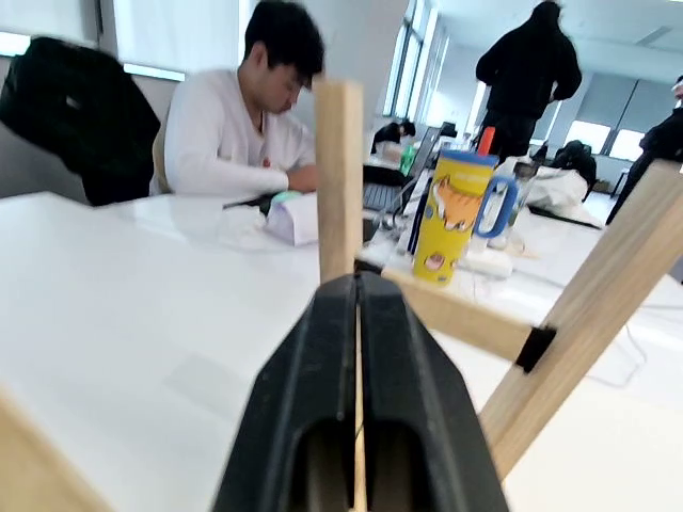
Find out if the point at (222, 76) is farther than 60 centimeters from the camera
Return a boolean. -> true
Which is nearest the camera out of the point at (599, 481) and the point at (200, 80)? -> the point at (599, 481)
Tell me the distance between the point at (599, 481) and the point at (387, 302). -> 31.9 centimeters
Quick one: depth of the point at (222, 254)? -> 53.7 centimeters
